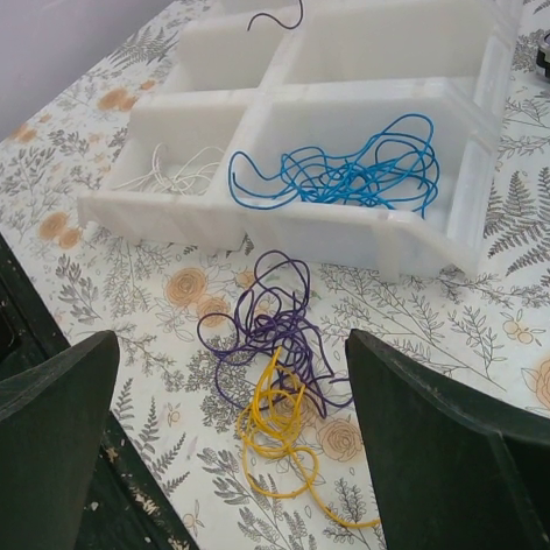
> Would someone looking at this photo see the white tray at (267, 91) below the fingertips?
No
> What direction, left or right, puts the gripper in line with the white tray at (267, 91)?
Right
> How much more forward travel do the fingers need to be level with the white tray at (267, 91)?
Around 290 millimetres
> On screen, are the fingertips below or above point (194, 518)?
Above
